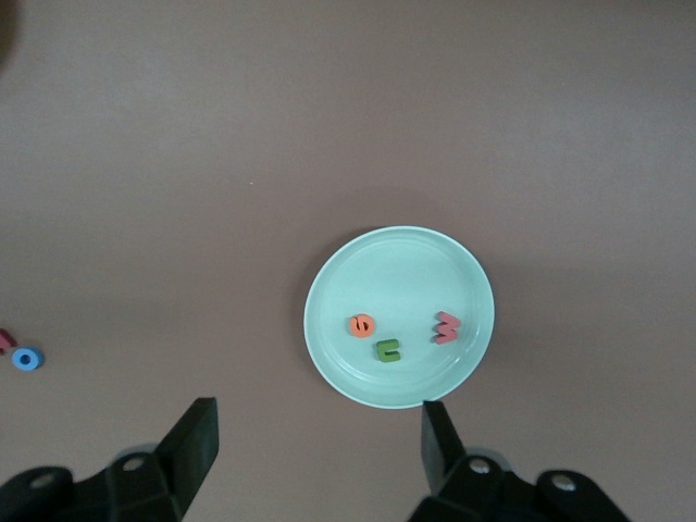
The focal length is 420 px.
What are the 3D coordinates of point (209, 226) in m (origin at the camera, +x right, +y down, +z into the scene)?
(-0.142, -0.036, 0.424)

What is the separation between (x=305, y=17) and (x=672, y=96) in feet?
1.246

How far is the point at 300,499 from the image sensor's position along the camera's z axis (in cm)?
49.9

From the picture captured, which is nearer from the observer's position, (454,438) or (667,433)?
(454,438)

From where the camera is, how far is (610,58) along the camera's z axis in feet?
1.366

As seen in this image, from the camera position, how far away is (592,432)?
50.7cm

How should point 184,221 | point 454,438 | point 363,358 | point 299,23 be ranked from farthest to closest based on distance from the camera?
point 363,358
point 184,221
point 299,23
point 454,438

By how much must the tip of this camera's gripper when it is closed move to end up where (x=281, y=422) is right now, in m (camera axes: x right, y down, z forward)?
(-0.068, 0.121, 0.312)

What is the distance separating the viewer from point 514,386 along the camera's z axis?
486 mm

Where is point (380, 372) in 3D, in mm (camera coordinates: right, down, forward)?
(32, 121, 464)

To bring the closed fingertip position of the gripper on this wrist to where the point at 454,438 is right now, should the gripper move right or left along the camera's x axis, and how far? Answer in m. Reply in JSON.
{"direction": "right", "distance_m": 0.041}

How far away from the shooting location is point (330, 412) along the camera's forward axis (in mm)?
477

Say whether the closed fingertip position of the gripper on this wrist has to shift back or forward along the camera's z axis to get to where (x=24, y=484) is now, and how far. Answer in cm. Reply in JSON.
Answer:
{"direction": "back", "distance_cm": 6.4}

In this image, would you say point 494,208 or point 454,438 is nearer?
point 454,438

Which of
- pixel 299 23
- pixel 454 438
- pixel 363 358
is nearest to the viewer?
pixel 454 438

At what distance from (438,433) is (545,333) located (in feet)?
1.312

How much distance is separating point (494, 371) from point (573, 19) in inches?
14.71

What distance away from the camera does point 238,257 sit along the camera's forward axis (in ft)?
1.419

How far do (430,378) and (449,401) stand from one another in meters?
0.047

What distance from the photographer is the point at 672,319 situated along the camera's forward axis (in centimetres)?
48.3

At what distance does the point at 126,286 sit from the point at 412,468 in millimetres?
383

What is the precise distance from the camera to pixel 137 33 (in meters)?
0.382

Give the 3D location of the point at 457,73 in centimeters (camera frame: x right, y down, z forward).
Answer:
(10.4, -18.5, 40.9)

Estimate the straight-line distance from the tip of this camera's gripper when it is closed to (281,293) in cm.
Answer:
28.8

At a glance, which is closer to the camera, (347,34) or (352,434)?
(347,34)

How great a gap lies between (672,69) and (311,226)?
400 millimetres

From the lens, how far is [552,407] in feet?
1.626
